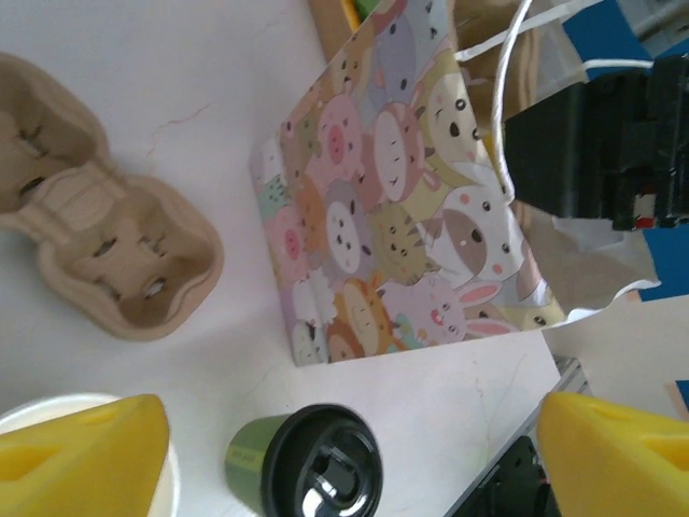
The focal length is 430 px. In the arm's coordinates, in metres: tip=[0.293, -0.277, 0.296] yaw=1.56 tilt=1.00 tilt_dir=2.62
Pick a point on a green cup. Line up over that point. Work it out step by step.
Green cup: at (309, 462)
Spot straight below the gripper: (119, 422)
Offset right in the image: about 0.082 m
Offset up in the image: about -0.022 m
Image right, in the arm's axes = (cos(yaw), sin(yaw)) = (cos(1.56), sin(1.56)) = (0.011, 1.000)
Image up, in the arm's axes = (-sin(yaw), cos(yaw)) = (-1.000, 0.011)
Move = offset right * image right + offset up * image up = 0.082 * (0.011, 1.000) + (-0.022) * (-1.000, 0.011) = (0.023, 0.082) m
New position = tip + move = (0.293, -0.277) + (0.023, 0.082) = (0.316, -0.195) m
Distance to move = sqrt(0.023^2 + 0.082^2) = 0.085 m
Already lined up (within 0.02 m)? 0.085 >= 0.02, so no
